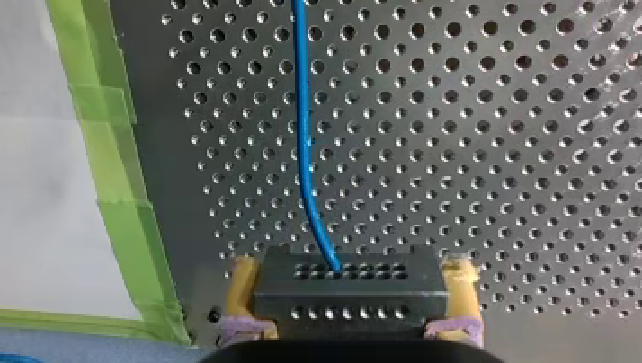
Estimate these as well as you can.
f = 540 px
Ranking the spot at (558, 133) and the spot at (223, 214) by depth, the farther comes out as the spot at (223, 214).
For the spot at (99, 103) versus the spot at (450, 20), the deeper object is the spot at (99, 103).
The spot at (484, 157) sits 0.34m from the camera.
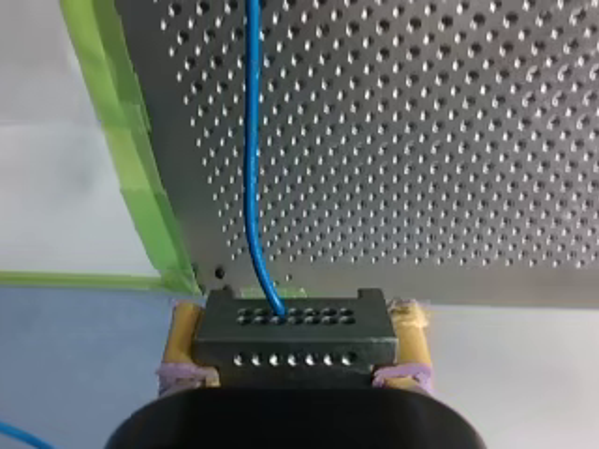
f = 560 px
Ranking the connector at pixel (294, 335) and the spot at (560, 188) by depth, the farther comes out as the spot at (560, 188).
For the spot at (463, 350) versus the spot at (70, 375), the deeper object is the spot at (70, 375).
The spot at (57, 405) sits 0.79m from the camera.
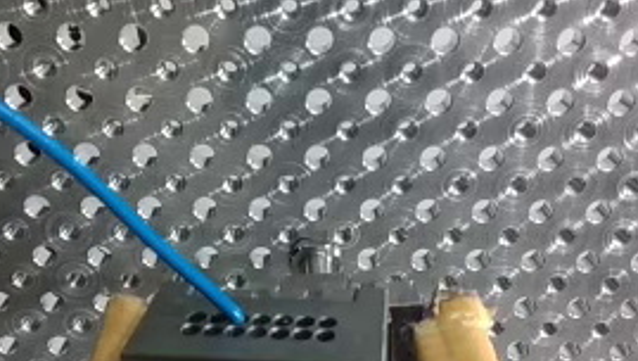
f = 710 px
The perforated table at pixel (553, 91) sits 0.24m from the camera.
